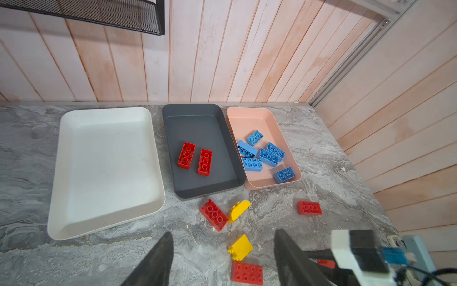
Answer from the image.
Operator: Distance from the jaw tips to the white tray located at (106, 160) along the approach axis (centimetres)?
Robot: 26.8 centimetres
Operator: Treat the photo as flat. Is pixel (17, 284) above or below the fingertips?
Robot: Below
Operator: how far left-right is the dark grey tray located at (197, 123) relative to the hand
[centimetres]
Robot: 7.8 centimetres to the left
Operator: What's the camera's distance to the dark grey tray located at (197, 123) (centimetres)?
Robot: 51.7 centimetres
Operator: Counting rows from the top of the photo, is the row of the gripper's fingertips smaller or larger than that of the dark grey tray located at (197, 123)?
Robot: Larger
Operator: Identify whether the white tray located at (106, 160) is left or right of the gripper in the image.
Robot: Left
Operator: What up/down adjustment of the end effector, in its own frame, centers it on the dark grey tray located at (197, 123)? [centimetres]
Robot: 8.0 centimetres down
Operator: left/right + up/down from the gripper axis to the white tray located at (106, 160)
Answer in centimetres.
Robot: 27.3 centimetres to the left, 10.8 centimetres down
